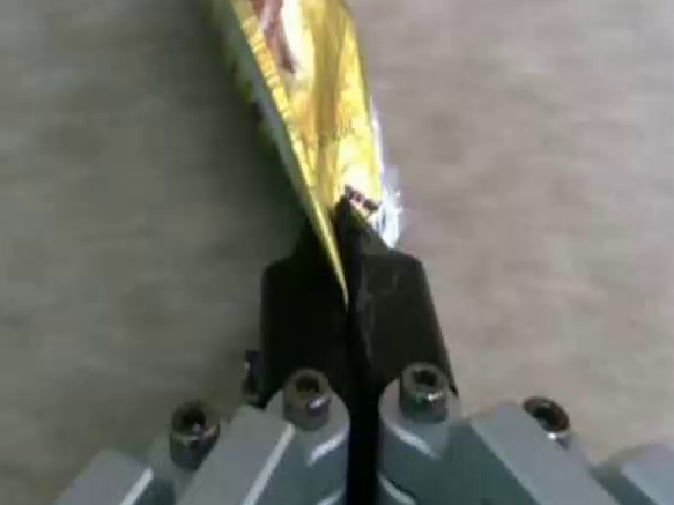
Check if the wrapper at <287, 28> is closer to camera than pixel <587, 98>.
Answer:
yes
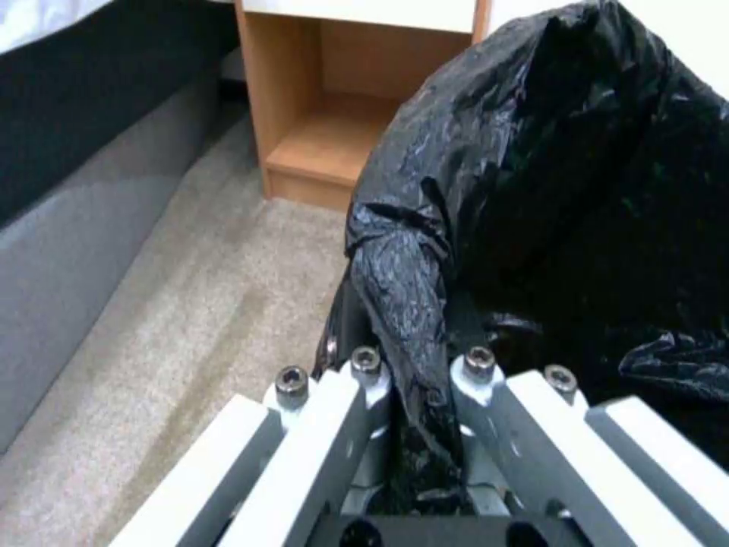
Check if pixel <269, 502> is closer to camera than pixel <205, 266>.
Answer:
yes
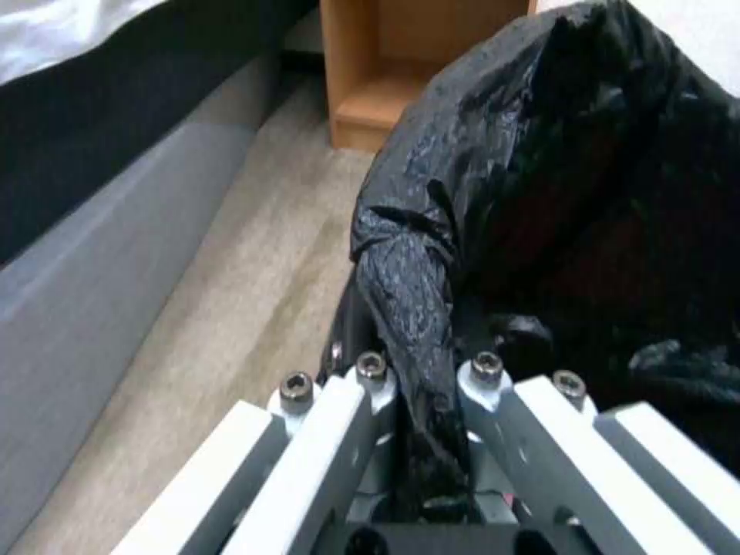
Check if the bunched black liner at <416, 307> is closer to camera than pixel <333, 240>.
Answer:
yes
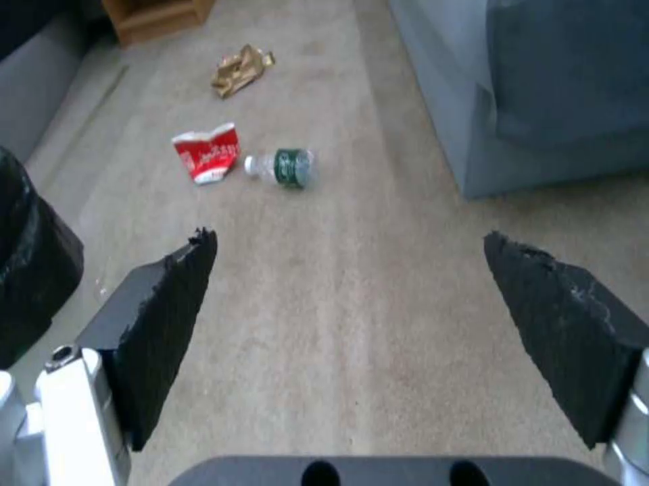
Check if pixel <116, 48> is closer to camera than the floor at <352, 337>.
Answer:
no
